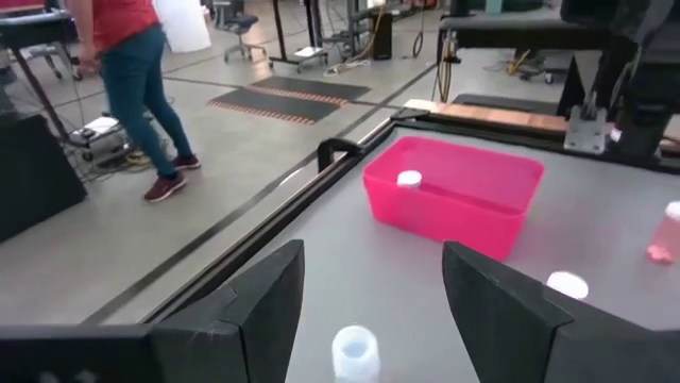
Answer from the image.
**Does the bottle @ (662, 245) lie left or right of the jaws?**
Going by the photo, right.

